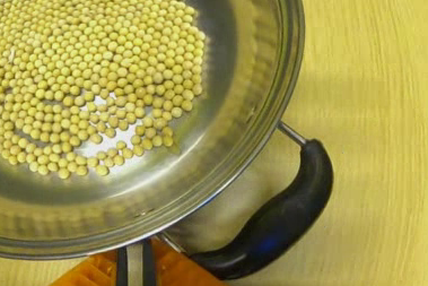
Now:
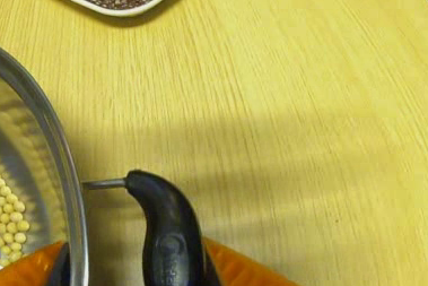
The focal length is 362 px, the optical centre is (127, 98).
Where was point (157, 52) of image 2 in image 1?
out of view
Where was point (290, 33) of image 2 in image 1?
out of view
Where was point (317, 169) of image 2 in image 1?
out of view
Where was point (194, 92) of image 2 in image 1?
out of view
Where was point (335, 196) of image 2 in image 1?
out of view
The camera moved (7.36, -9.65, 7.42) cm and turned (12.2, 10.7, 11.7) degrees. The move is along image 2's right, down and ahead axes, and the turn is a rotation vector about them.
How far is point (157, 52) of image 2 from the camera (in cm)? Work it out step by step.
Same point in image 1: out of view, so can't triangulate
Depth by eye ≈ 25.1 cm
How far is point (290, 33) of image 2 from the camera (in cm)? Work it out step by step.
Same point in image 1: out of view, so can't triangulate
Depth by eye ≈ 24.6 cm
